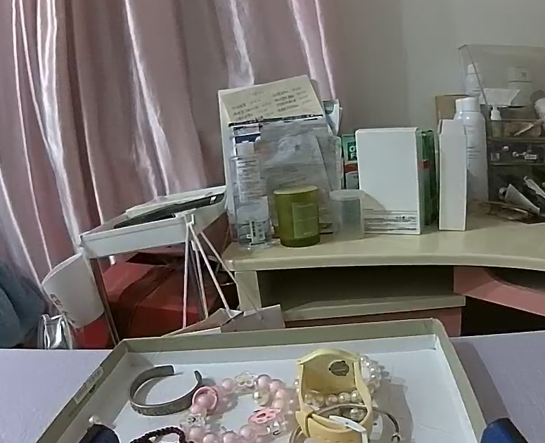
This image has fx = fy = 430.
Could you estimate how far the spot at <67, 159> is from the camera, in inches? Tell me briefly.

39.8 in or so.

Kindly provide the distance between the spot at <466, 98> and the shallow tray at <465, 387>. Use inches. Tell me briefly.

Best guess: 33.2 in.

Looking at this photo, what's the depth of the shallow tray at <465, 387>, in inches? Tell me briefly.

10.1 in or so.

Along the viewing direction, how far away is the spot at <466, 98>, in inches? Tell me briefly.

Looks like 36.2 in.

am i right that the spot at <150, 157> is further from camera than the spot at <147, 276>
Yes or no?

Yes

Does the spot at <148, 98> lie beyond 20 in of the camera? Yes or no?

Yes

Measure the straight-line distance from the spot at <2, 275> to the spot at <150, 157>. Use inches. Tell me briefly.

Around 22.0 in, point to point.

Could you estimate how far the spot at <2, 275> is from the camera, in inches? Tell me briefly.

It's about 42.4 in away.

